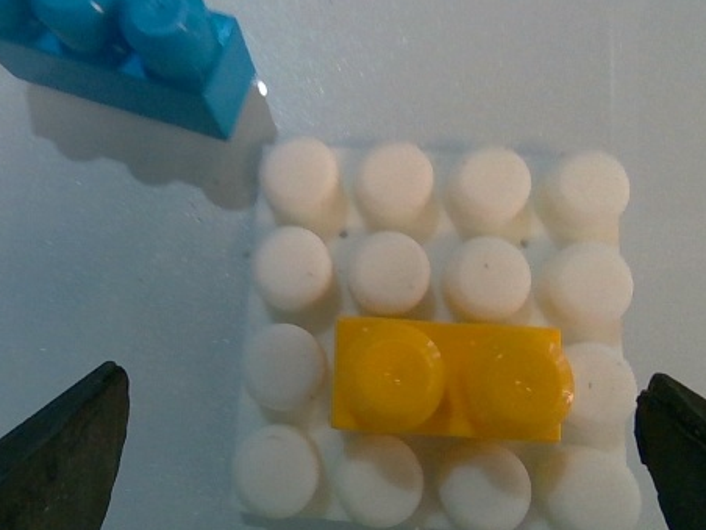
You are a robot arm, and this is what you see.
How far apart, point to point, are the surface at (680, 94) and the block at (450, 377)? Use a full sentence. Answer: The straight-line distance between the surface at (680, 94) and the block at (450, 377) is 18.9 cm.
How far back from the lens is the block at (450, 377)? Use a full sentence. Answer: In this image, the depth of the block at (450, 377) is roughly 16.9 cm.
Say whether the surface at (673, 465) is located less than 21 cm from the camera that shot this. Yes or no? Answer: Yes.
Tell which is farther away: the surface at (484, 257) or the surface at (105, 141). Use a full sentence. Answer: Comparing the surface at (105, 141) and the surface at (484, 257), the more distant object is the surface at (105, 141).
